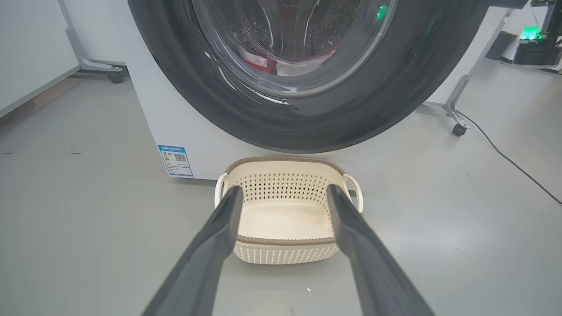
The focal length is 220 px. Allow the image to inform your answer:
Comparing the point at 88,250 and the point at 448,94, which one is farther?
the point at 448,94

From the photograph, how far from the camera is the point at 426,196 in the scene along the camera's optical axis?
0.534m

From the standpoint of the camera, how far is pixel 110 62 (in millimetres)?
710

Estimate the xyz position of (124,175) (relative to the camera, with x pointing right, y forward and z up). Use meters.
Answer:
(-0.363, 0.490, -0.057)

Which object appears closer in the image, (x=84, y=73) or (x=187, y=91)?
(x=187, y=91)

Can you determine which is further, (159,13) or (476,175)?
(476,175)

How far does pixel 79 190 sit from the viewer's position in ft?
1.476

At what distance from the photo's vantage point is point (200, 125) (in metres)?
0.375

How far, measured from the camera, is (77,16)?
0.605m

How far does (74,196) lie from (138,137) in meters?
0.200

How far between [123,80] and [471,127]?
129.4 centimetres

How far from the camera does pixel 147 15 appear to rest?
0.202 meters

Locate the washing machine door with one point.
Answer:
(307, 132)

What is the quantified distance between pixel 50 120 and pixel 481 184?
1231 mm

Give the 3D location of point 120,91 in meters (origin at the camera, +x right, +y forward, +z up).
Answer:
(-0.531, 0.701, 0.201)

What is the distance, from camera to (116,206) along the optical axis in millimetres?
442

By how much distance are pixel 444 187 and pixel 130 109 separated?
3.053ft

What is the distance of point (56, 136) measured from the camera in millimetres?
533
